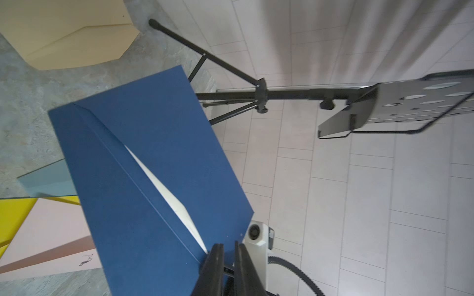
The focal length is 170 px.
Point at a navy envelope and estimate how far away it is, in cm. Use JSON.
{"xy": [147, 115], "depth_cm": 14.6}
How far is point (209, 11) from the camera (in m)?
0.424
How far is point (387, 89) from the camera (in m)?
0.157
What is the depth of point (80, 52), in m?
0.289
